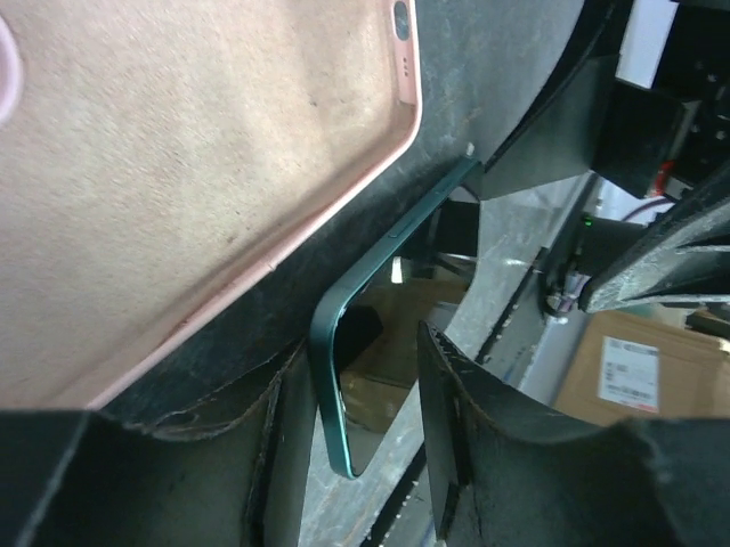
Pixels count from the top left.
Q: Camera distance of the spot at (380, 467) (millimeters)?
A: 226
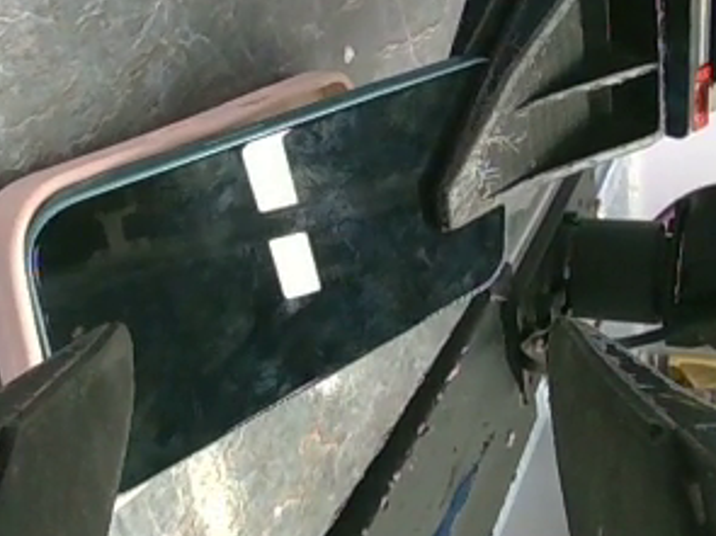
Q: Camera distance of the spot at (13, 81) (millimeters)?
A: 191
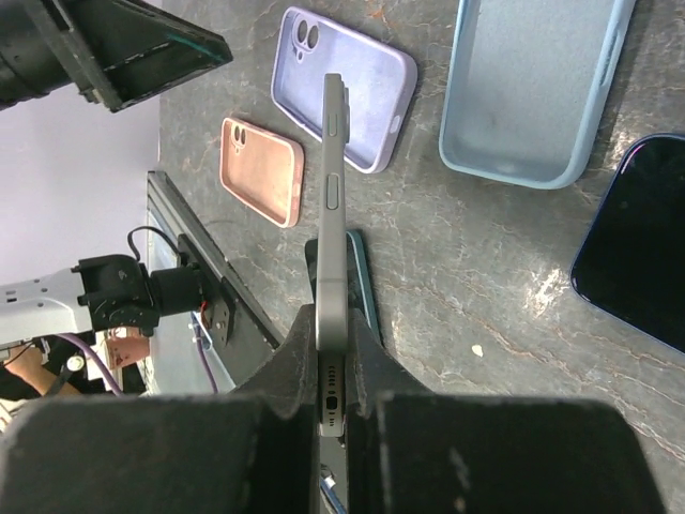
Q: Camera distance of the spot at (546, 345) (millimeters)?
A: 203
